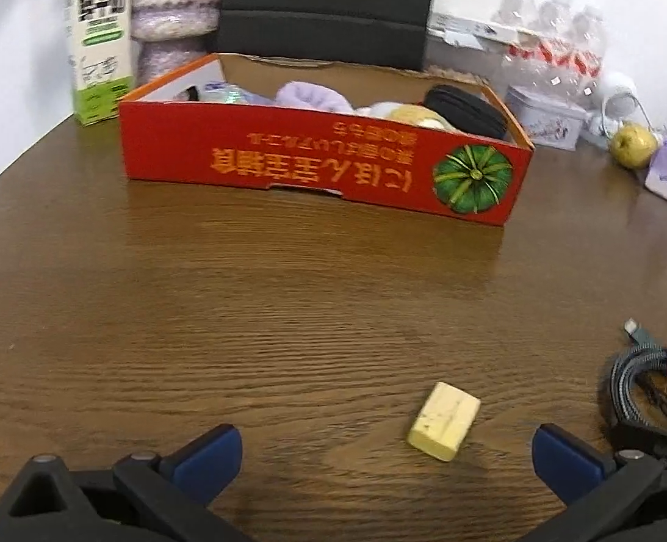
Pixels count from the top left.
Q: Tell me the distance from the viewpoint to point (147, 146).
A: ~33.9 cm
Q: Distance between point (11, 173) and point (594, 17) please
A: ~79.4 cm
Q: Work out whether point (576, 376) or point (353, 276) is the more distant one.
A: point (353, 276)
Q: how far apart point (95, 270) and point (353, 276)
A: ~16.3 cm
Q: Is point (423, 274) less than 40 cm away from where the picture was taken?
A: yes
Q: Is the separation between point (11, 173) and the camera under 30 cm?
A: no
Q: Which of point (594, 17) or point (95, 270) is the shorter distance from the camera?
A: point (95, 270)
